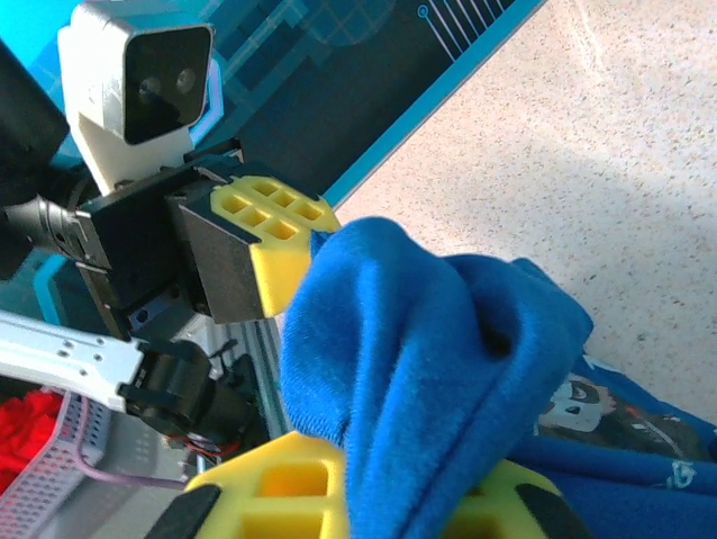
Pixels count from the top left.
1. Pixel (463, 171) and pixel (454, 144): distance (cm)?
6 cm
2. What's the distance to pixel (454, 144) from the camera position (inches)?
23 in
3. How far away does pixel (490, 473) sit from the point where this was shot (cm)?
6 cm
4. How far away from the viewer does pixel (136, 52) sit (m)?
0.15 m
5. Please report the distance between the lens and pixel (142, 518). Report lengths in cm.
56 cm
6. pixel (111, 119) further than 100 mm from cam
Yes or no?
yes
